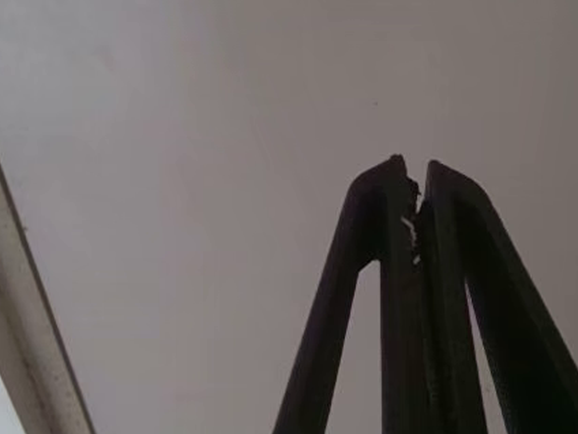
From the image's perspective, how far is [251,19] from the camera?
45.9cm

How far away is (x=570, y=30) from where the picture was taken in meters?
0.45

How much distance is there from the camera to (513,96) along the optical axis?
478 mm

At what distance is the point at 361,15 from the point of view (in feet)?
1.49

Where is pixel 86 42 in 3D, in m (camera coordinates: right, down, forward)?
(-0.105, -0.092, 0.474)

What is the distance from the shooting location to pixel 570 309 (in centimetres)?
57.8

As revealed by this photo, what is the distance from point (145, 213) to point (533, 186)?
0.23 metres

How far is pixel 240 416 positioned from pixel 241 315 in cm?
11.1

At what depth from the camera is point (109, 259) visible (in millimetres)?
574

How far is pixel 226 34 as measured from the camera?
18.30 inches

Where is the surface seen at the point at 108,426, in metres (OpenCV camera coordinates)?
(-0.137, 0.160, 0.687)

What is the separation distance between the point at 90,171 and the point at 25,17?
0.10 m

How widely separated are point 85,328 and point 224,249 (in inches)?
4.95

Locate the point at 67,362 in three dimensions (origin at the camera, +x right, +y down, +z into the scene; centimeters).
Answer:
(-15.6, 10.3, 63.9)

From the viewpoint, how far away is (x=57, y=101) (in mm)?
498

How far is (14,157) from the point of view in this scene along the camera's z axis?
1.723 ft
